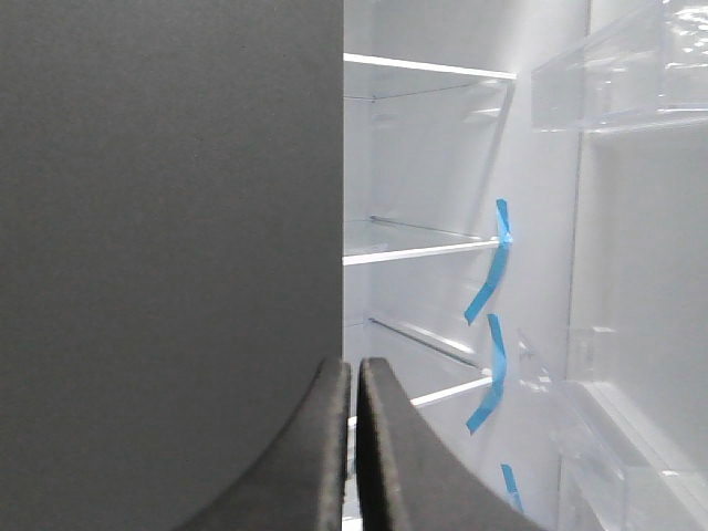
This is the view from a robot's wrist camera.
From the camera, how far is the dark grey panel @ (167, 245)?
I'd estimate 37.6 centimetres.
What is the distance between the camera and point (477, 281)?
Its depth is about 77.4 centimetres.
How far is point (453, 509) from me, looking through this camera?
Around 6.5 centimetres.
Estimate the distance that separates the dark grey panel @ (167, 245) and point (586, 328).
Roughly 38.3 centimetres in a straight line.
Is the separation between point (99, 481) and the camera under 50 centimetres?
yep
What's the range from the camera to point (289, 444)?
Looks like 7.9 centimetres.
